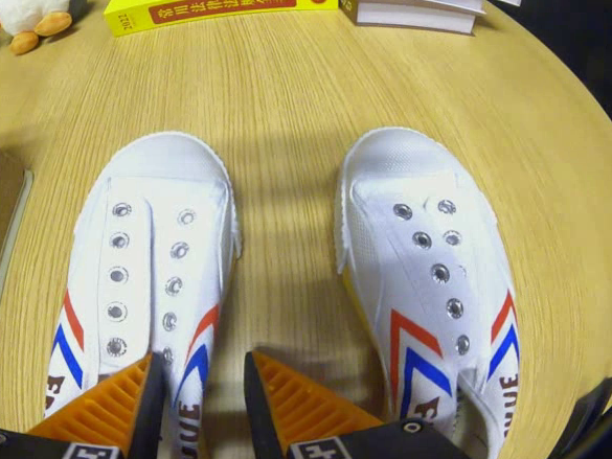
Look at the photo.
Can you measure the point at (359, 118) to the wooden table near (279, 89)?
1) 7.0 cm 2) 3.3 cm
1)
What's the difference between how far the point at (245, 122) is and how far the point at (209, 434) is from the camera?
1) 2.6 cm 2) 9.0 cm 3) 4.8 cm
2)
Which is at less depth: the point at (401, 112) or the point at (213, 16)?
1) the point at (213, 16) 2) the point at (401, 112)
2)
